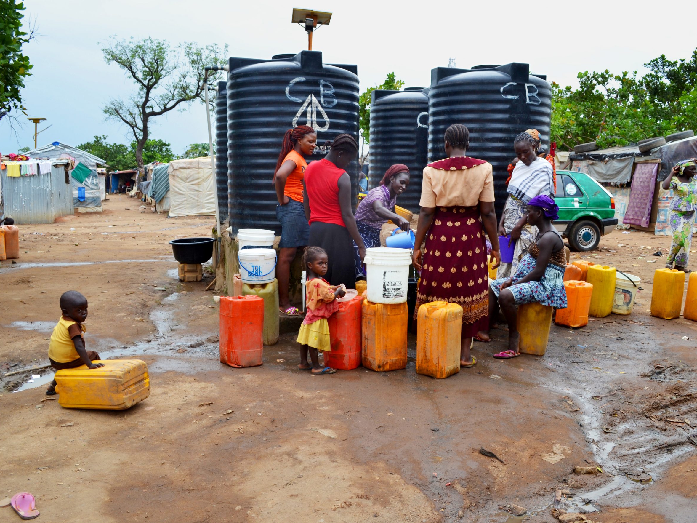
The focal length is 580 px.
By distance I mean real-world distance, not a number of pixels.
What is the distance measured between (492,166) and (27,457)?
557 centimetres

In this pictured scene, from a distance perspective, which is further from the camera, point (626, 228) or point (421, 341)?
point (626, 228)

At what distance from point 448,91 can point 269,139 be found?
2317 mm

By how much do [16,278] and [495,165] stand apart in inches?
294

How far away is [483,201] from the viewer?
4799mm

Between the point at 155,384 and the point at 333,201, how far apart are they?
2195 millimetres

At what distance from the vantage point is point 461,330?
5.03m

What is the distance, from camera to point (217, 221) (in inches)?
350

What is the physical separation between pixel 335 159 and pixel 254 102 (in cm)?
198

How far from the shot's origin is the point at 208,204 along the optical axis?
81.3 feet

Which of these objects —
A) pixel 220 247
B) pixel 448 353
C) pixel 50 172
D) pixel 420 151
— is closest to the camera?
pixel 448 353

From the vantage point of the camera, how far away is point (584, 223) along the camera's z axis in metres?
12.5

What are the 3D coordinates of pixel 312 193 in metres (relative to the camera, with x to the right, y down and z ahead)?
(-0.33, -0.63, 5.40)

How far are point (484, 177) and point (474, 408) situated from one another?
1.82 m

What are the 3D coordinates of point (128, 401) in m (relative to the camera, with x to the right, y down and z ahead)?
(-1.50, 0.96, 4.00)

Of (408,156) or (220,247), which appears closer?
(220,247)

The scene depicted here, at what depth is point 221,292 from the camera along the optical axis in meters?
8.49

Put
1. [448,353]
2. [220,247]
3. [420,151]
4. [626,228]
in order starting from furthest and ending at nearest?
1. [626,228]
2. [420,151]
3. [220,247]
4. [448,353]

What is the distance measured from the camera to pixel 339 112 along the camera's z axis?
272 inches

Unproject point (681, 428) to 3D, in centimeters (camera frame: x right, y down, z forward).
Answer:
(234, 117, 407)

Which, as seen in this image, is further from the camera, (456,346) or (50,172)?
(50,172)

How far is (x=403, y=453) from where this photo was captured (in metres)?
3.52

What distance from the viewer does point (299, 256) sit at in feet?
21.5
